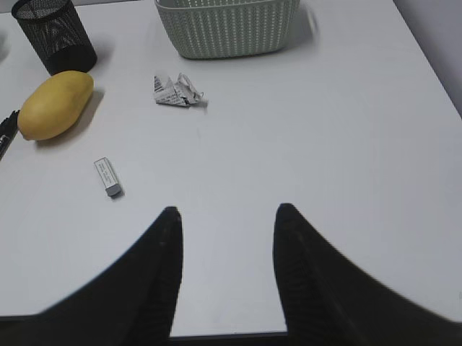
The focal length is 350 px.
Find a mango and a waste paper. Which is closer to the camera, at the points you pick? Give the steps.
Mango: at (56, 104), depth: about 42.0 cm
Waste paper: at (177, 91), depth: about 47.3 cm
Compare the depths: 42.0 < 47.3
Answer: mango
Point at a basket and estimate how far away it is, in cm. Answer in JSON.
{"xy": [227, 28], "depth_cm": 46.5}
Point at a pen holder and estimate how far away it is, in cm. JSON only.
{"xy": [54, 34], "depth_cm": 47.0}
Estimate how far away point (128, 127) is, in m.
0.44
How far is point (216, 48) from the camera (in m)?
0.49
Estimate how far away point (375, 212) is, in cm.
34.7
